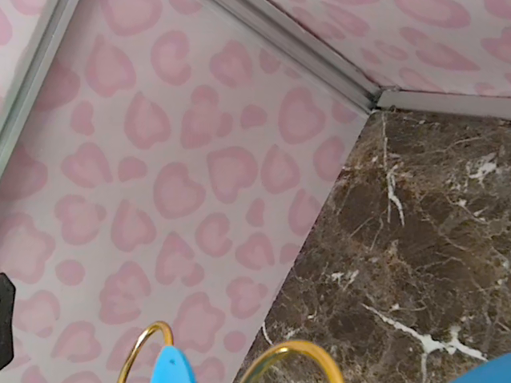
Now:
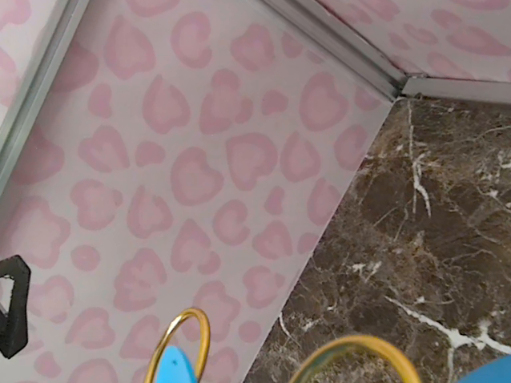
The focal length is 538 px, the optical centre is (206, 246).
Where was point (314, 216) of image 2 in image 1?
[294, 227]
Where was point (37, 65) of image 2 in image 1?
[19, 85]
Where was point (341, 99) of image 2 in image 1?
[319, 112]
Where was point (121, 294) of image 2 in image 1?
[106, 307]
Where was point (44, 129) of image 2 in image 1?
[27, 147]
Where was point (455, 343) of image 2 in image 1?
[428, 348]
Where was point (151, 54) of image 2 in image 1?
[132, 72]
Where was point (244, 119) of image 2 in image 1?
[224, 133]
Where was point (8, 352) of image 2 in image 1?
out of view
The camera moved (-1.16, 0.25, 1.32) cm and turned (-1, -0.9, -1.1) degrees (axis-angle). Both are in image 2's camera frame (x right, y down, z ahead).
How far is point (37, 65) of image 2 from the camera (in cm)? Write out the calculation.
Match in image 1: (19, 85)
Lens distortion: small, but non-square pixels can throw off triangulation
Estimated depth: about 57.2 cm
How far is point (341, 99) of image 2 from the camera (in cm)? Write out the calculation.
Match in image 1: (319, 112)
Lens distortion: small, but non-square pixels can throw off triangulation
Estimated depth: about 72.6 cm
